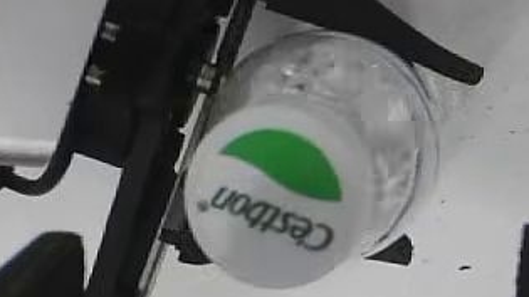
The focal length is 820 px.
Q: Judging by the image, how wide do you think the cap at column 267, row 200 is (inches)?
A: roughly 1.2 in
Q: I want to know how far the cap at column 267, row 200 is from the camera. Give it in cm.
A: roughly 13.6 cm
